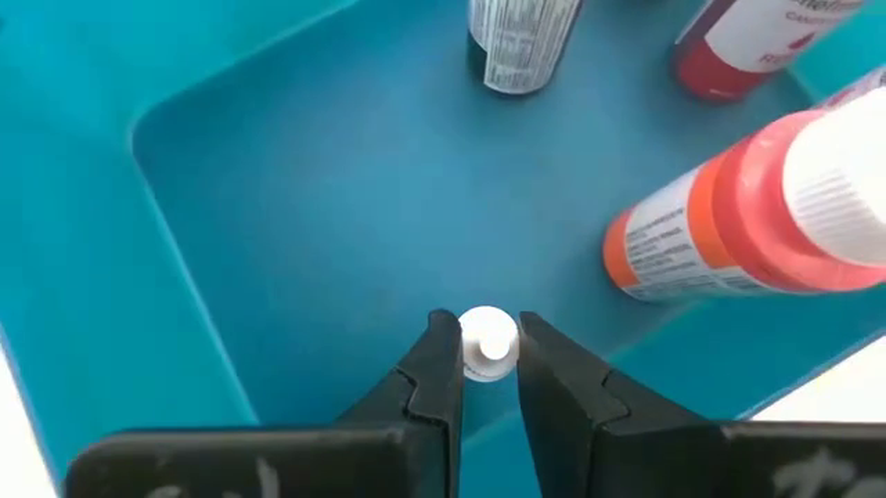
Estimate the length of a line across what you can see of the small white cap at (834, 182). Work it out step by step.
Physical span ≈ 2.5 cm
Edges: (834, 111), (834, 256)
Span in the image = 256 − 111 = 145 px
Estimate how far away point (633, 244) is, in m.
0.132
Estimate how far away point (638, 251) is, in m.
0.130
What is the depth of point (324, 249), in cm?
16.3
